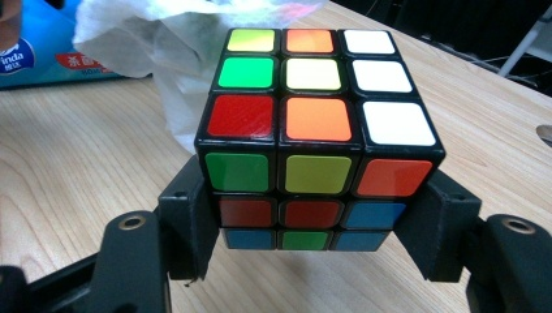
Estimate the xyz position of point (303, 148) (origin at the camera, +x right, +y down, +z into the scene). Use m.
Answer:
(0.006, -0.002, 0.064)

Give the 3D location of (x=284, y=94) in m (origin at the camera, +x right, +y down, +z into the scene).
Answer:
(0.002, -0.016, 0.075)

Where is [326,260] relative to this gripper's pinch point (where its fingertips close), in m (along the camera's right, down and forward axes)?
(0.020, 0.053, 0.048)

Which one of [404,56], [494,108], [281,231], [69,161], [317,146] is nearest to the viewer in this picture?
[317,146]

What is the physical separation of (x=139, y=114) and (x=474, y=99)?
0.335 meters

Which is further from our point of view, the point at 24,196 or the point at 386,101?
the point at 24,196

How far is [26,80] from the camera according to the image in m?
0.229

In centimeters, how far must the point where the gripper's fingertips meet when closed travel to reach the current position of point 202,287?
8.2

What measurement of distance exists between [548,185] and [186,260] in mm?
283

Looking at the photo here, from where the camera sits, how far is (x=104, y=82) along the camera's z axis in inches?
9.96

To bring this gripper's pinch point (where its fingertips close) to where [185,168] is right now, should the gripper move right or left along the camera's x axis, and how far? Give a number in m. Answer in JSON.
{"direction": "left", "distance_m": 0.034}

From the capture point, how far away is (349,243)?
0.306ft

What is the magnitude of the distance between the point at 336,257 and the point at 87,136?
19.3cm

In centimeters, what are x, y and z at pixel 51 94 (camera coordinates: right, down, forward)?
(-18.7, -5.1, 23.4)

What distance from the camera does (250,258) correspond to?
15.7 centimetres

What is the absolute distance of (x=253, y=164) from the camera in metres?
0.068

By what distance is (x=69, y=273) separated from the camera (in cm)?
6.2

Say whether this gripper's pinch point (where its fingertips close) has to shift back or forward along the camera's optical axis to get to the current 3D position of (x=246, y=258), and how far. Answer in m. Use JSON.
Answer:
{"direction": "forward", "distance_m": 0.044}

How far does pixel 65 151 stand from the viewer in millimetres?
194

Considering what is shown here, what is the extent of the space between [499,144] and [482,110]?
53 millimetres

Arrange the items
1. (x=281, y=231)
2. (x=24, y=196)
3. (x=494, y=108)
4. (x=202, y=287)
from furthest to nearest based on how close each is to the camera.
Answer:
(x=494, y=108), (x=24, y=196), (x=202, y=287), (x=281, y=231)

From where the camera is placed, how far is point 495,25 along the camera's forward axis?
1.625 meters

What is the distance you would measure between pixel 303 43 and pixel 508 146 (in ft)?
0.857

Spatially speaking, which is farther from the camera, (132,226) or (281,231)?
(281,231)

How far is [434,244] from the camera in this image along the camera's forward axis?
0.071m

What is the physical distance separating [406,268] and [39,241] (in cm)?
20.3

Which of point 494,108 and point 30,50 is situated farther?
point 494,108
